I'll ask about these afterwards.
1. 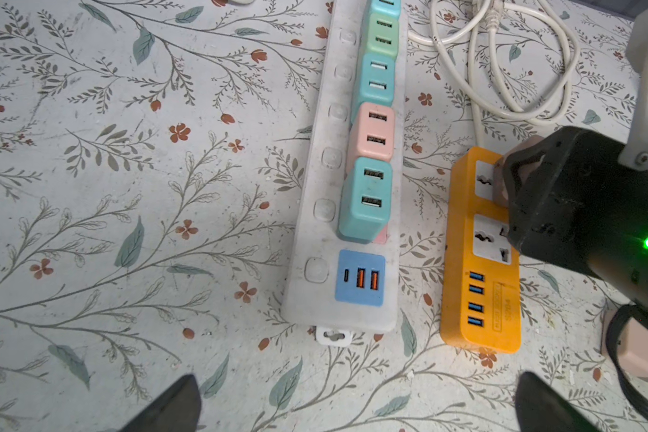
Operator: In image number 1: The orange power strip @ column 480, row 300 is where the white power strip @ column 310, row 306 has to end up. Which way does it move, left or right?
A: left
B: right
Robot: B: right
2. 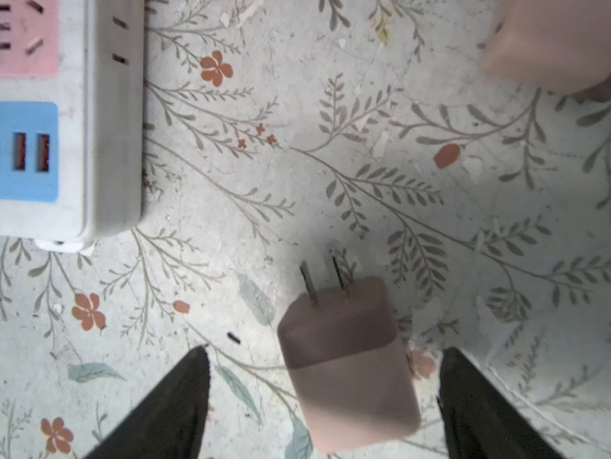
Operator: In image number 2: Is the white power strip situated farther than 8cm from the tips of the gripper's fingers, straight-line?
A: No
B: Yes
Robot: B: Yes
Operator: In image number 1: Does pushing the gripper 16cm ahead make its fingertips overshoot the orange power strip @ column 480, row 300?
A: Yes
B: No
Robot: A: Yes
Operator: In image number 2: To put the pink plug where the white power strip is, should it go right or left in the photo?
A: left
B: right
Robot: A: left
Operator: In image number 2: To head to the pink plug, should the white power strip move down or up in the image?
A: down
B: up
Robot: A: down
